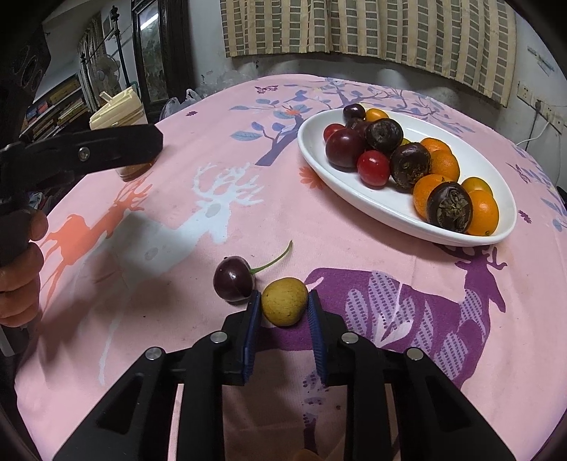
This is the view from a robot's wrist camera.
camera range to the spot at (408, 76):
639 millimeters
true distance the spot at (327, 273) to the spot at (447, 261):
97 millimeters
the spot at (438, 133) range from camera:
233 millimeters
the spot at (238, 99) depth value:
397 millimeters
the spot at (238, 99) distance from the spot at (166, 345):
472 millimeters
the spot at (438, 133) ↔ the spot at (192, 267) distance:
353 millimeters
